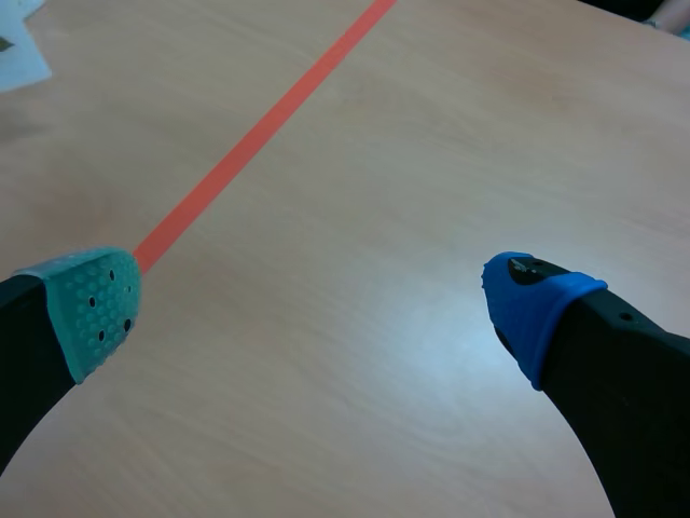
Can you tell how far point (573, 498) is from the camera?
Point (573, 498) sits about 0.253 meters away.

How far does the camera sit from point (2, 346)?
Close to 0.073 meters.

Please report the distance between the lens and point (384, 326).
It's 0.297 meters away.

